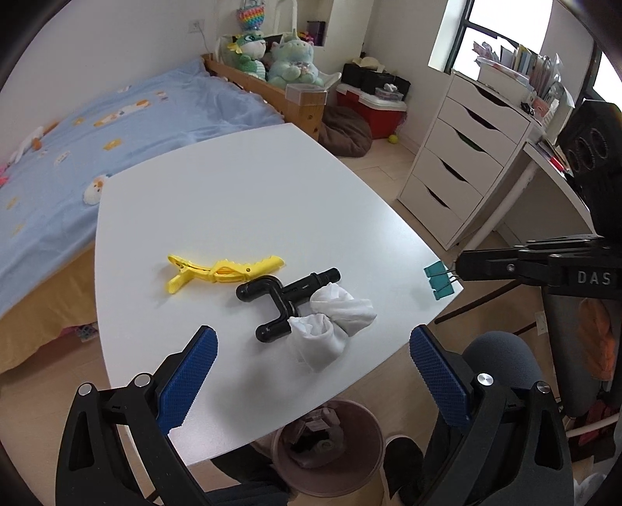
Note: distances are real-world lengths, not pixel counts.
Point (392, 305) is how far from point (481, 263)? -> Around 9.7 cm.
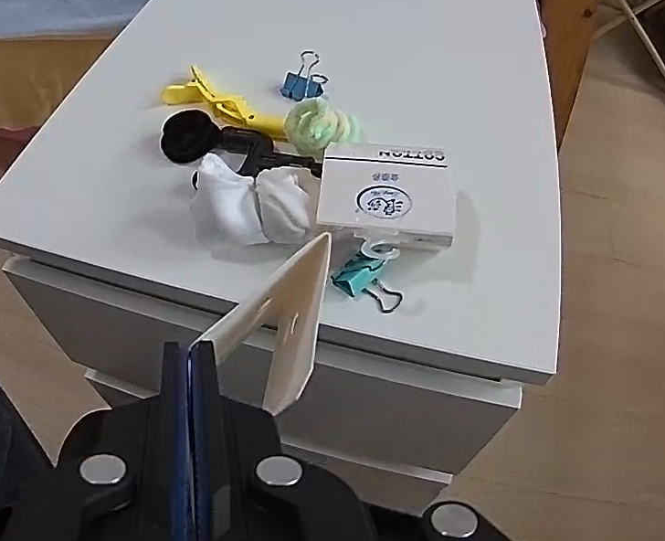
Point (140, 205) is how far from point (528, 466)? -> Around 61.7 cm.
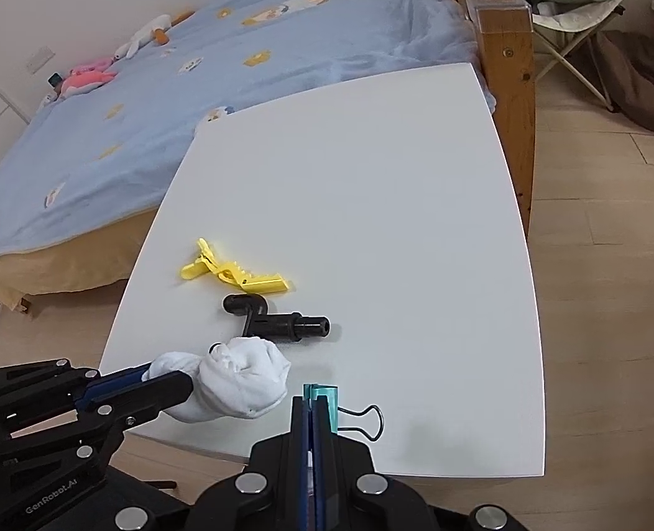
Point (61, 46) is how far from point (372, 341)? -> Around 220.4 cm.
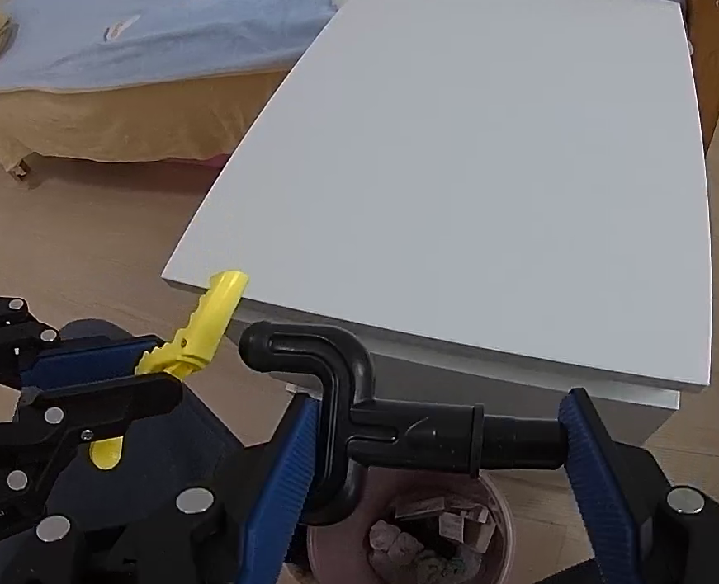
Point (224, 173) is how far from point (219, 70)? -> Around 41.2 cm.
